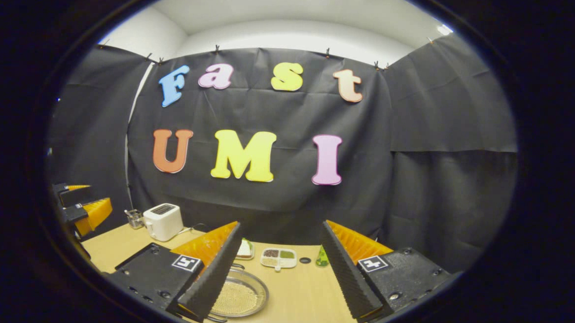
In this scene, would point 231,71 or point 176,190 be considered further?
point 231,71

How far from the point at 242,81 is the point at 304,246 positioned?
3.837 feet

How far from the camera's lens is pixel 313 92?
0.889 metres

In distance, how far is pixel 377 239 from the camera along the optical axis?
82.0 centimetres

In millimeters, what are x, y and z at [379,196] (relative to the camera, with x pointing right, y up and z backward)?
(570, -244, -845)

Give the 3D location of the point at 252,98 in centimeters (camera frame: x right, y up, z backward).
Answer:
(-21.0, 44.3, -89.2)

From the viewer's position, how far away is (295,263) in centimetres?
54.5

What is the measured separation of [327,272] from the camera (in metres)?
0.488

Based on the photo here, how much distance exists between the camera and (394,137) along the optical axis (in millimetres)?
835

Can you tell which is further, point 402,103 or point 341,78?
point 341,78

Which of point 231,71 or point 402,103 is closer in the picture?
point 402,103

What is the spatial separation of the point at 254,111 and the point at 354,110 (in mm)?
611

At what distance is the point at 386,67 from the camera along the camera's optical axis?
2.651 ft

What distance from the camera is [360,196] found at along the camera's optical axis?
858 mm

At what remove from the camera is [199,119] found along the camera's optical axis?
32.46 inches

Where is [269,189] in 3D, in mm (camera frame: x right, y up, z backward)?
(-95, -173, -855)

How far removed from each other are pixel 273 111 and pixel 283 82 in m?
0.235

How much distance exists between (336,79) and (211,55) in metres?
0.935

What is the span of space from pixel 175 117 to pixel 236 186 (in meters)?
0.616

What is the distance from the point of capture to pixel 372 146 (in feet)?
2.841

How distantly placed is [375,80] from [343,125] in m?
0.496
